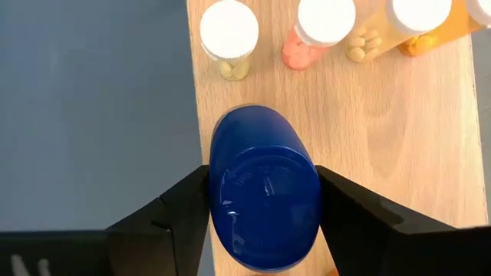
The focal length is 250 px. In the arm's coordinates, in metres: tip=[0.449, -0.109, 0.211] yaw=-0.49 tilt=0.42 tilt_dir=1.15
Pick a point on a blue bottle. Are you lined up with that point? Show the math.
Blue bottle: pixel (265, 186)
Where the gripper would land: (268, 180)
Offset right in the image ≈ -0.003 m
Offset up in the image ≈ 0.001 m
Image right, in the arm's axes = (cos(yaw), sin(yaw)) = (cos(-0.49), sin(-0.49)) = (0.882, -0.471)
Image up, in the arm's axes = (-sin(yaw), cos(yaw)) = (0.471, 0.882)
Move = offset right · image right + offset up · image up = -0.003 · (0.882, -0.471) + 0.001 · (0.471, 0.882) = (-0.002, 0.002) m
Goal = tip + move = (0.449, -0.109) + (-0.002, 0.002) = (0.447, -0.107) m
Distance to move = √((-0.002)² + 0.002²) = 0.003 m
Lined up (within 0.02 m)? 0.003 < 0.02, so yes
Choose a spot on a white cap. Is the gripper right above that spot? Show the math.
White cap: pixel (229, 26)
Where the gripper would land: (268, 180)
Offset right in the image ≈ -0.017 m
Offset up in the image ≈ 0.068 m
Image right, in the arm's axes = (cos(yaw), sin(yaw)) = (cos(-0.49), sin(-0.49)) = (0.882, -0.471)
Image up, in the arm's axes = (-sin(yaw), cos(yaw)) = (0.471, 0.882)
Move = offset right · image right + offset up · image up = -0.017 · (0.882, -0.471) + 0.068 · (0.471, 0.882) = (0.017, 0.068) m
Goal = tip + move = (0.449, -0.109) + (0.017, 0.068) = (0.466, -0.041) m
Distance to move = √(0.017² + 0.068²) = 0.070 m
Lined up (within 0.02 m)? 0.070 ≥ 0.02, so no
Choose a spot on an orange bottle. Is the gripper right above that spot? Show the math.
Orange bottle: pixel (323, 26)
Where the gripper would land: (268, 180)
Offset right in the image ≈ 0.025 m
Offset up in the image ≈ 0.069 m
Image right, in the arm's axes = (cos(yaw), sin(yaw)) = (cos(-0.49), sin(-0.49)) = (0.882, -0.471)
Image up, in the arm's axes = (-sin(yaw), cos(yaw)) = (0.471, 0.882)
Move = offset right · image right + offset up · image up = 0.025 · (0.882, -0.471) + 0.069 · (0.471, 0.882) = (0.055, 0.049) m
Goal = tip + move = (0.449, -0.109) + (0.055, 0.049) = (0.504, -0.060) m
Distance to move = √(0.055² + 0.049²) = 0.074 m
Lined up (within 0.02 m)? 0.074 ≥ 0.02, so no
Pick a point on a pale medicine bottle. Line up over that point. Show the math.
Pale medicine bottle: pixel (406, 18)
Where the gripper would land: (268, 180)
Offset right in the image ≈ 0.063 m
Offset up in the image ≈ 0.072 m
Image right, in the arm's axes = (cos(yaw), sin(yaw)) = (cos(-0.49), sin(-0.49)) = (0.882, -0.471)
Image up, in the arm's axes = (-sin(yaw), cos(yaw)) = (0.471, 0.882)
Move = offset right · image right + offset up · image up = 0.063 · (0.882, -0.471) + 0.072 · (0.471, 0.882) = (0.089, 0.034) m
Goal = tip + move = (0.449, -0.109) + (0.089, 0.034) = (0.538, -0.075) m
Distance to move = √(0.089² + 0.034²) = 0.095 m
Already lined up (within 0.02 m)? 0.095 ≥ 0.02, so no
